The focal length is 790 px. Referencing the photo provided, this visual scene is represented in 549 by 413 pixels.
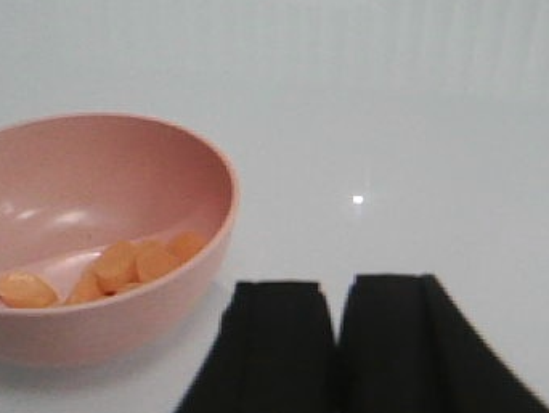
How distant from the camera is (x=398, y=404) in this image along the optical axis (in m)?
0.082

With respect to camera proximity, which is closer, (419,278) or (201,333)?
(419,278)

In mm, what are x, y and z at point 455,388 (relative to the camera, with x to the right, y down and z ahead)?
(19, 19, 86)

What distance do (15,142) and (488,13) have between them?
1.430ft

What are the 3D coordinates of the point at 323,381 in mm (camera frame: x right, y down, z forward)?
(5, 18, 86)

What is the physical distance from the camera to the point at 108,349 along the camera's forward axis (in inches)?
11.70

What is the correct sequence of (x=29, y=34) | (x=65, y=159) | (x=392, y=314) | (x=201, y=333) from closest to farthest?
(x=392, y=314) → (x=201, y=333) → (x=65, y=159) → (x=29, y=34)

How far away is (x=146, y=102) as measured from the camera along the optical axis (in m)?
0.516

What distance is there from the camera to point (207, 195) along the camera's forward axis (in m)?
0.368

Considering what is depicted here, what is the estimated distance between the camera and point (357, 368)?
0.087 metres

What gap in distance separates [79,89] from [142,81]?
1.61 inches

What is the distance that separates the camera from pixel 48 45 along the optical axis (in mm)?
578

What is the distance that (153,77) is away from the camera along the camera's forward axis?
54.3 centimetres

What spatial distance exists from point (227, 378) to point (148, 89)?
0.458 metres

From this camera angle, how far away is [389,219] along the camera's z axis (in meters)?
0.421

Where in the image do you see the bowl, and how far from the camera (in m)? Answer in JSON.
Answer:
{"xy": [68, 240], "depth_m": 0.383}

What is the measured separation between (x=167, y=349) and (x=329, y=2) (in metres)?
0.407

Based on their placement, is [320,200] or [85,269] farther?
[320,200]
